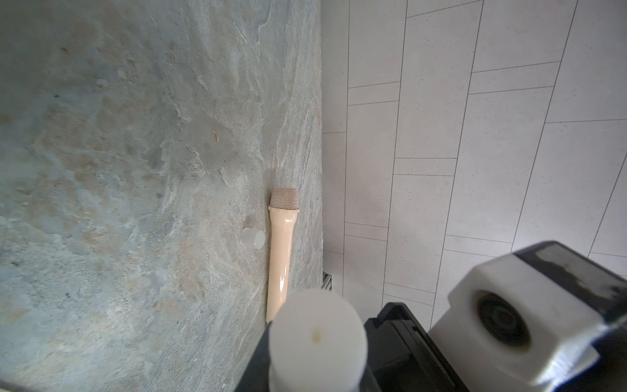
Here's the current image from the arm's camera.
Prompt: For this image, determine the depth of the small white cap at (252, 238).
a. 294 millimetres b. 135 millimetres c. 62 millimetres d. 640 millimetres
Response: a. 294 millimetres

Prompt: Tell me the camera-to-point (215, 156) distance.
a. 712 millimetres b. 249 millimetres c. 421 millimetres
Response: b. 249 millimetres

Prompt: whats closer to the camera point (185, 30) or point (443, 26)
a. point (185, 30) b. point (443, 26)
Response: a. point (185, 30)

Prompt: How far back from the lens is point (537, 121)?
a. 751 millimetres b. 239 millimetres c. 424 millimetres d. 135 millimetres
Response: c. 424 millimetres

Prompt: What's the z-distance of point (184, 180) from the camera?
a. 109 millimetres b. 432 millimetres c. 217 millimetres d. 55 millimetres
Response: c. 217 millimetres

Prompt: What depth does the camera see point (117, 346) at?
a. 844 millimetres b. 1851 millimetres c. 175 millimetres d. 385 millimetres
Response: c. 175 millimetres

